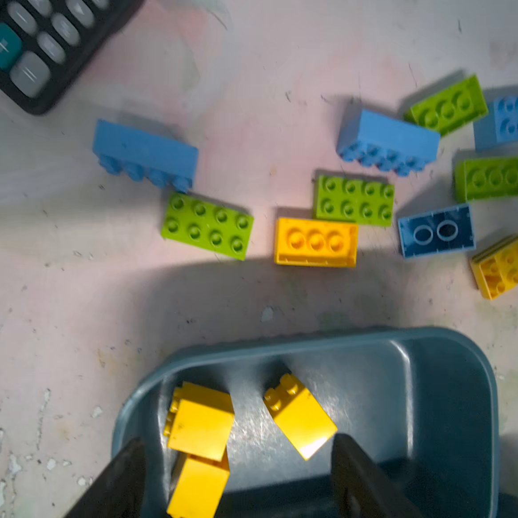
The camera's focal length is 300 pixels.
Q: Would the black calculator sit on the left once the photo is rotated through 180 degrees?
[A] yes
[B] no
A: B
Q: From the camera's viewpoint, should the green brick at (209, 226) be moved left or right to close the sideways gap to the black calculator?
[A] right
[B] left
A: B
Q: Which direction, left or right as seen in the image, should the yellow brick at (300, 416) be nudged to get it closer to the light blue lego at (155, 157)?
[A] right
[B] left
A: B
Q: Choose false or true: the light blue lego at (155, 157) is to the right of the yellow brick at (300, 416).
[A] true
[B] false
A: B
